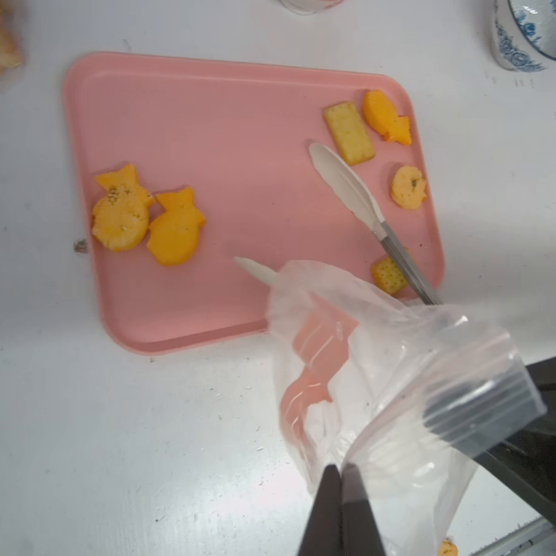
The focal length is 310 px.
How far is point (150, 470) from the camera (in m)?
0.236
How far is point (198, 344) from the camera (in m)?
0.253
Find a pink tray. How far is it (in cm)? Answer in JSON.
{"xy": [230, 121], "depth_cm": 28.7}
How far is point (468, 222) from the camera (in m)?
0.374
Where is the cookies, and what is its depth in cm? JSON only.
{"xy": [174, 230], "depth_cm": 24.3}
